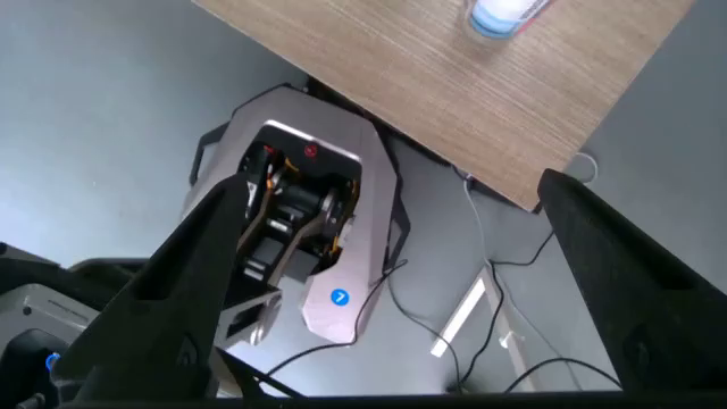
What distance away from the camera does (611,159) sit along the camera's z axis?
1017 millimetres

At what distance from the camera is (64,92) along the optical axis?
1226 millimetres

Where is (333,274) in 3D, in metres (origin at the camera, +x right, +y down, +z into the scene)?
(-0.077, 0.190, 1.001)

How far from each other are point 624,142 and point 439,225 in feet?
1.805

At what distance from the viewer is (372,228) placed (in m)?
0.965

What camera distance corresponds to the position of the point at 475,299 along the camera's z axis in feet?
3.840

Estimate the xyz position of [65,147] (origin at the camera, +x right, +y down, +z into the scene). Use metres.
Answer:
(-1.016, -0.192, 1.271)

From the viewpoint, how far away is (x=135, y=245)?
1.324 m

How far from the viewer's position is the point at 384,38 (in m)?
0.354

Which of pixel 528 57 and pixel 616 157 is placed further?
pixel 616 157

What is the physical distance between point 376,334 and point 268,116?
0.800 metres

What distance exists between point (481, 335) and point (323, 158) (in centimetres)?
78.0

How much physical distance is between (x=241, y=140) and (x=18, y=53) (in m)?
0.916

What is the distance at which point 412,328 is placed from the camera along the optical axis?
1.250m

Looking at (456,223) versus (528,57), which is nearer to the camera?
(528,57)

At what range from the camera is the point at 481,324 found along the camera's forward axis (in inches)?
47.66

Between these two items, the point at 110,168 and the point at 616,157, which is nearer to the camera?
the point at 616,157

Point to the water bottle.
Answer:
(500,14)
